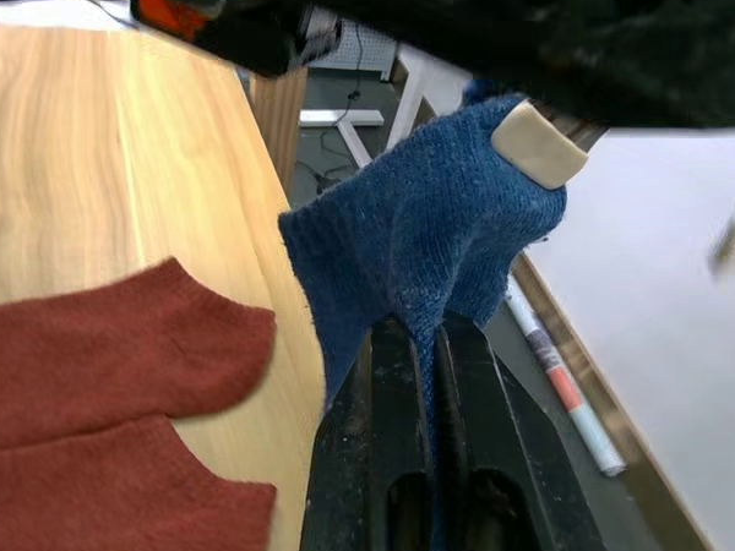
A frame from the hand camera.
Question: Find the distance between the blue sock at (423, 240) and the camera.
A. 6.3 cm
B. 18.8 cm
C. 13.0 cm
D. 9.0 cm
Answer: D. 9.0 cm

Question: Find the distance between the point at (463, 354) and the camera.
A. 16.2 cm
B. 7.5 cm
Answer: B. 7.5 cm

Question: Find the distance between the point at (90, 198) and the camera.
A. 31.8 cm
B. 90.3 cm
C. 53.6 cm
Answer: A. 31.8 cm

Question: Find the distance between the point at (241, 170) and the camera.
A. 132.3 cm
B. 69.5 cm
C. 19.2 cm
D. 36.5 cm
Answer: D. 36.5 cm

Question: Find the distance between the point at (201, 268) and the camera.
A. 29.5 cm
B. 53.9 cm
Answer: A. 29.5 cm

Question: Find the distance between the point at (10, 119) and the camera.
A. 22.1 cm
B. 35.3 cm
Answer: B. 35.3 cm

Question: From where the camera stands, is the point at (417, 137) or the point at (0, 37) closer?
A. the point at (417, 137)
B. the point at (0, 37)
Answer: A. the point at (417, 137)

